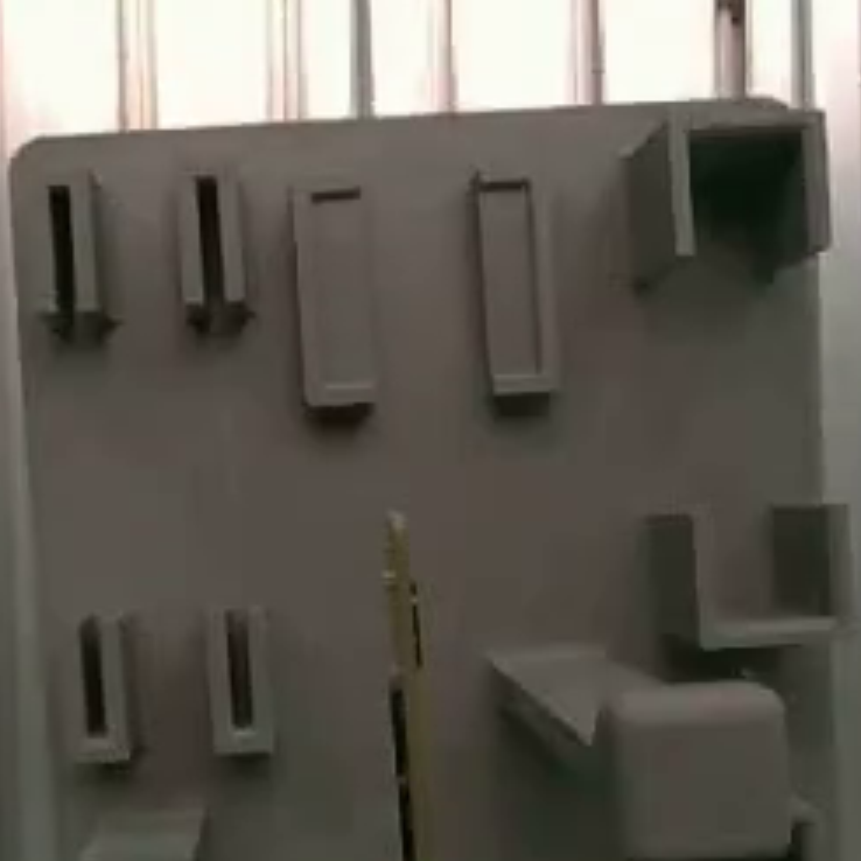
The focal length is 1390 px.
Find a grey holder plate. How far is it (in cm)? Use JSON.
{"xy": [530, 330], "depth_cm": 35.4}
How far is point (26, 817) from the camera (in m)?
0.367
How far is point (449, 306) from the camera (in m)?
0.361
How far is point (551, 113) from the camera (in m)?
0.364
